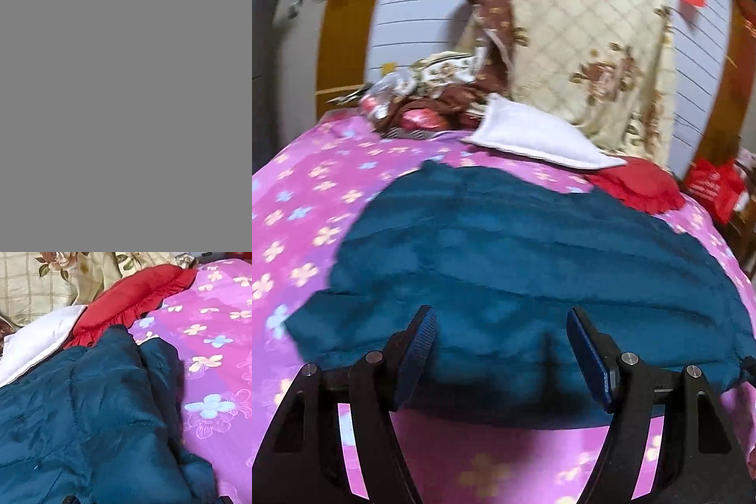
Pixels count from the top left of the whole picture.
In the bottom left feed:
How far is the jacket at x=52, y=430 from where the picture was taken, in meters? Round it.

0.18 m or so.

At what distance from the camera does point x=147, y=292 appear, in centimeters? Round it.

Estimated at 59 cm.

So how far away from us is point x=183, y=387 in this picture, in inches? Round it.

Maybe 11 in.

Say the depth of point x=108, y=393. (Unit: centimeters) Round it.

It's about 17 cm away.

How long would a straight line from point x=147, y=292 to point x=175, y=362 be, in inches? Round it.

Straight line: 15 in.

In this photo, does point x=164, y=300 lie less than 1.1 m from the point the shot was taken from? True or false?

true

